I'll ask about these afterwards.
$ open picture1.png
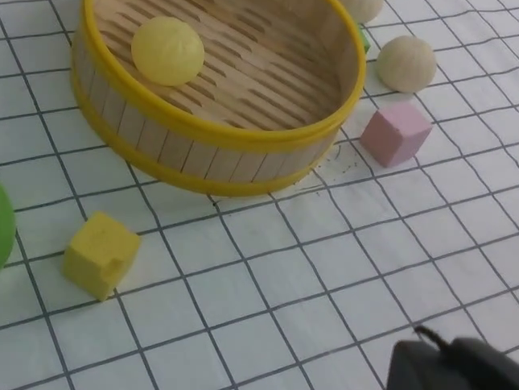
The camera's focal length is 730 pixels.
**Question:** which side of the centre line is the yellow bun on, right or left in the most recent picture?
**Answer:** left

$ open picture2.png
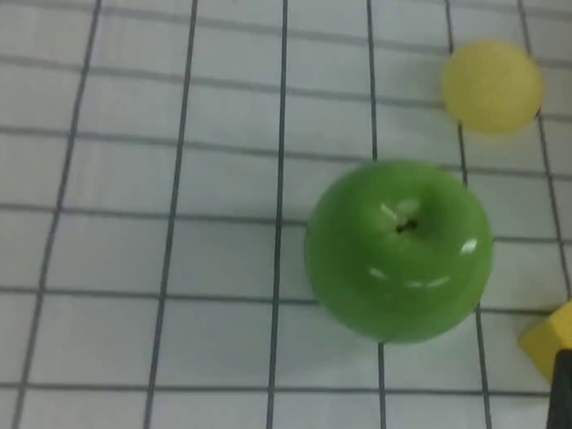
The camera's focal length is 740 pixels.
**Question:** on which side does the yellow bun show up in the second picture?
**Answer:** right

